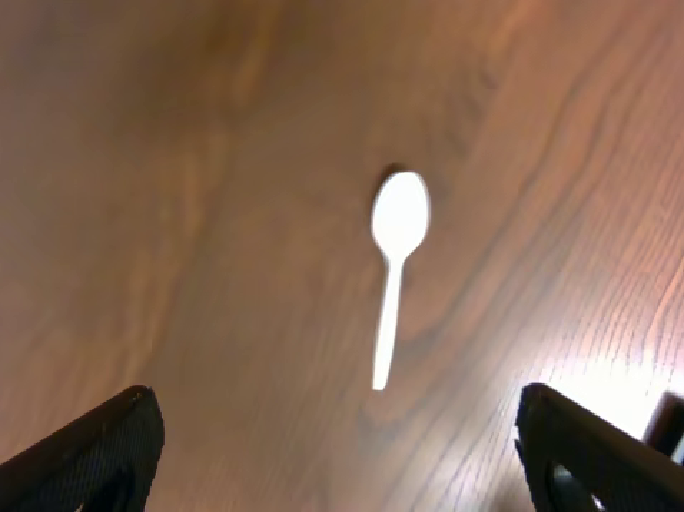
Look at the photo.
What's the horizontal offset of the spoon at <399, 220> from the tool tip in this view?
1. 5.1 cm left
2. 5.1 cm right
2
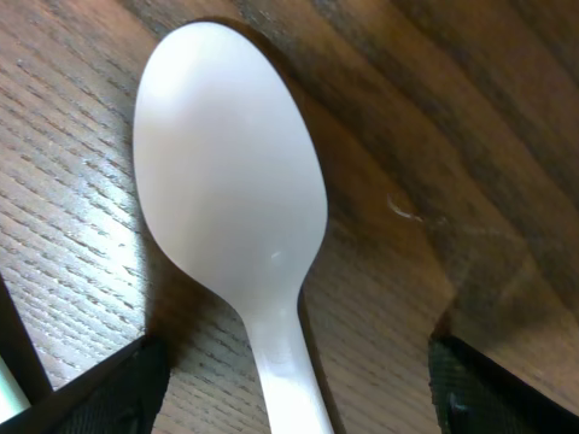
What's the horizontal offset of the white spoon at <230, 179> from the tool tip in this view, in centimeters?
1.1 cm left
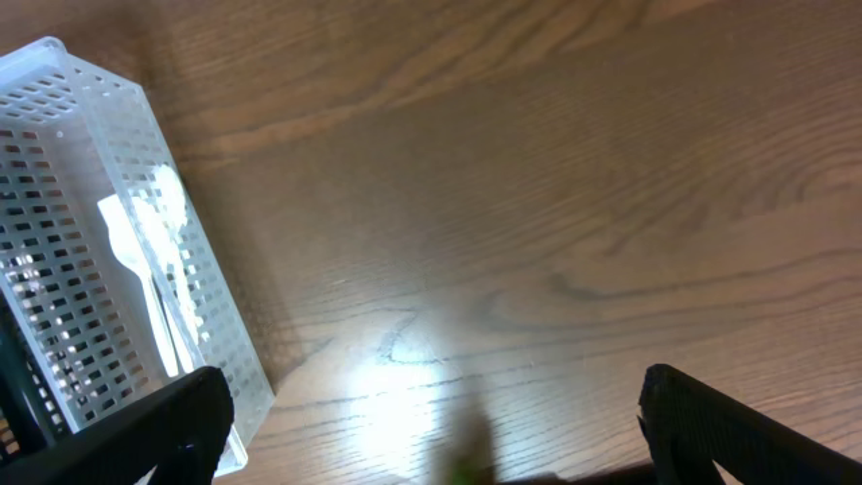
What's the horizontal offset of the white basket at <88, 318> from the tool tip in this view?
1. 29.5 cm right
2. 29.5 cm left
2
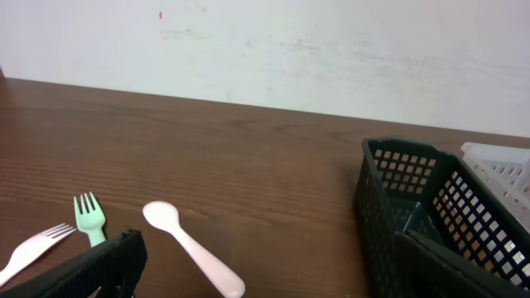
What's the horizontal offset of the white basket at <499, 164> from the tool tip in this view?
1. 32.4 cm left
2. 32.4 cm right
2
